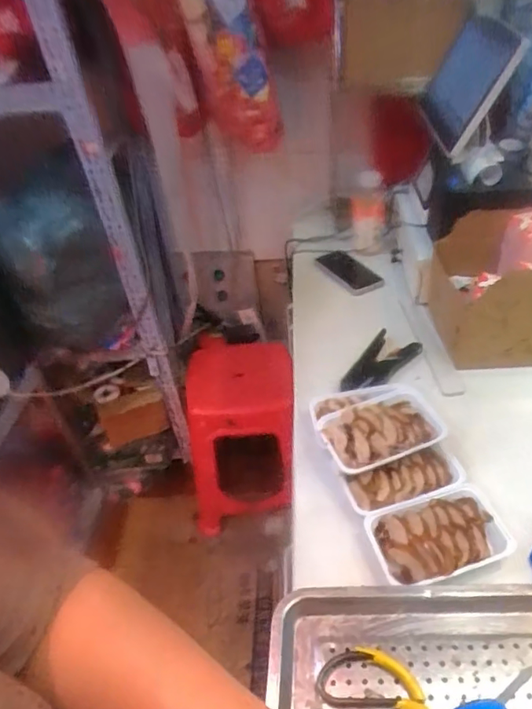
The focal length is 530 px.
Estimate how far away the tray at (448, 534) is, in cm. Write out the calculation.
Endpoints: (376, 557), (497, 517)
True size ≈ 15.9 cm
Apparent size = √((497 - 376)² + (557 - 517)²) = 127 px
Distance = focal length · true size / apparent size = 530 · 15.9 / 127 = 66.4 cm
